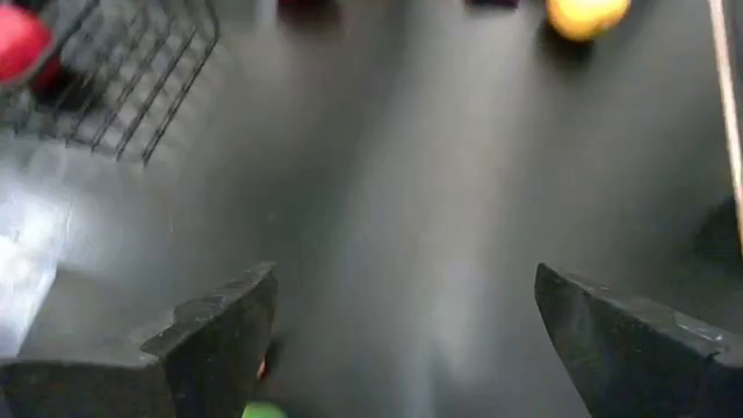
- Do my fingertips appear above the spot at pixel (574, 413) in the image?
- yes
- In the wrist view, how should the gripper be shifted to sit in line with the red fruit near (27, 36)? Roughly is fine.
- left: 13 in, then up: 4 in
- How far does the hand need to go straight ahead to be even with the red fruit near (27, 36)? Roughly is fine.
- 11 in
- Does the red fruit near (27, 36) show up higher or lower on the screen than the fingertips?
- higher
